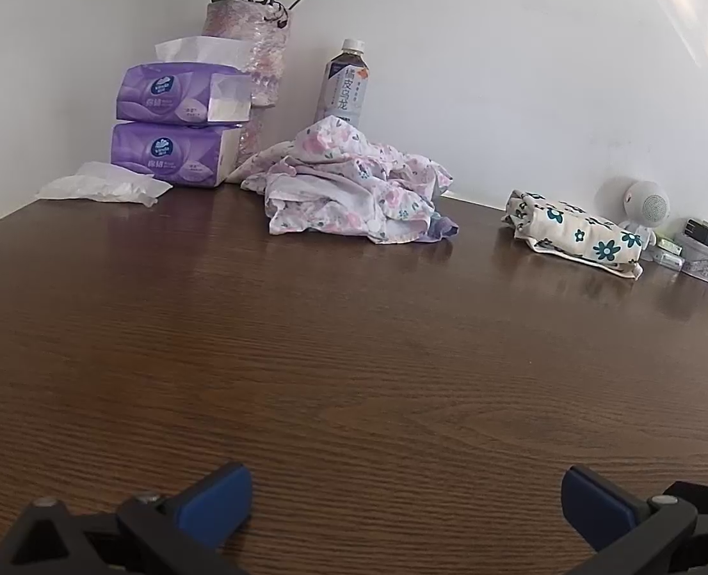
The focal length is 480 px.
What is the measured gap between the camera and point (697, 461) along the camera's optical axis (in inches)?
8.00

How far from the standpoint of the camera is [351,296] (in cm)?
31.8

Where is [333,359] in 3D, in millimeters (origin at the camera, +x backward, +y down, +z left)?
(-243, 37, 11)

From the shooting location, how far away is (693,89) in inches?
25.46

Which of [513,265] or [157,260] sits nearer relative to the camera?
[157,260]

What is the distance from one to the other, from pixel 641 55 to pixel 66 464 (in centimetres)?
89.9

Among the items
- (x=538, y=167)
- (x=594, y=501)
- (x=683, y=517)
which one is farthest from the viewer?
(x=538, y=167)

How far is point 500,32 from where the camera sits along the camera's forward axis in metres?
0.647

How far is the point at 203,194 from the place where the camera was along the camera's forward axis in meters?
0.503

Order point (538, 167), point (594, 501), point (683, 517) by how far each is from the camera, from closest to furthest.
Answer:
point (683, 517)
point (594, 501)
point (538, 167)

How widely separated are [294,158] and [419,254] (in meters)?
0.163

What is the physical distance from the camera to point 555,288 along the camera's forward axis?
42.9cm

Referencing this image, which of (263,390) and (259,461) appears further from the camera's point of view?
(263,390)

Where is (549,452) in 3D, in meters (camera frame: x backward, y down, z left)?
(-0.198, 0.076, -0.091)

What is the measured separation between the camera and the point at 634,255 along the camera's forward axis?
52.4cm

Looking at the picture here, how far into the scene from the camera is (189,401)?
19.2 centimetres

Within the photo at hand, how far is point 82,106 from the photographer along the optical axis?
2.294 feet

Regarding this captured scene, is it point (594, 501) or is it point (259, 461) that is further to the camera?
point (259, 461)

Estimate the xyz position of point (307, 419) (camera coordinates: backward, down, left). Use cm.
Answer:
(-19.6, 5.5, 2.0)

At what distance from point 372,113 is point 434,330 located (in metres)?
0.512

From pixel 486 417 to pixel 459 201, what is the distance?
0.547 meters

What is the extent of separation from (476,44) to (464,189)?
0.798ft

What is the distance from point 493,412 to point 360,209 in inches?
10.34
